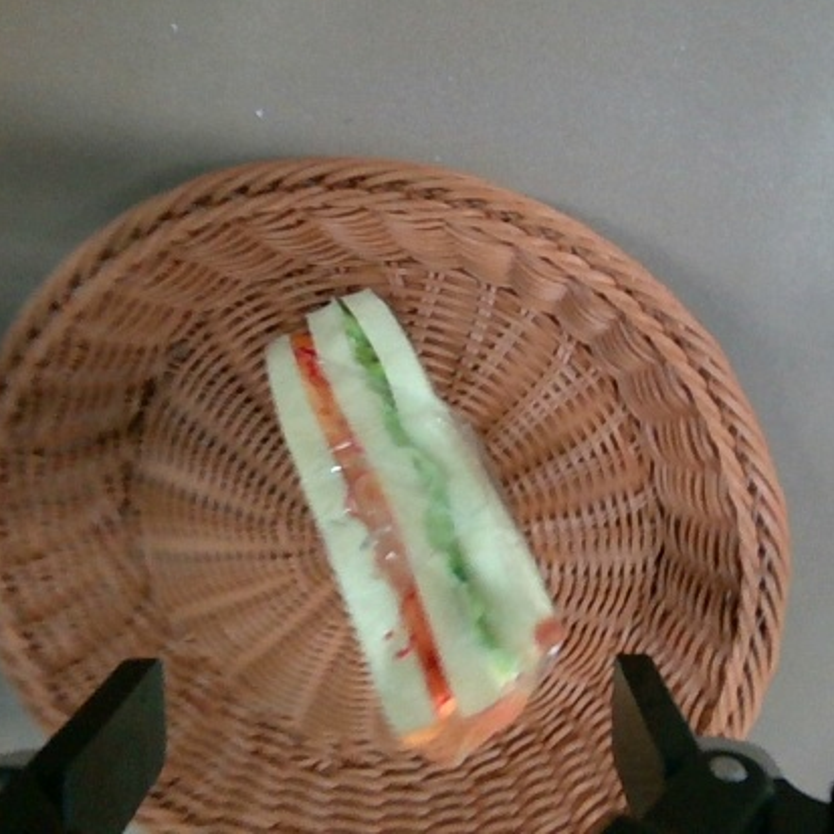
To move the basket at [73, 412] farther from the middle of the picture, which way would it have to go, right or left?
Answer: left
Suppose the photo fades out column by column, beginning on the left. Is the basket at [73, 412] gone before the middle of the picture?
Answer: yes
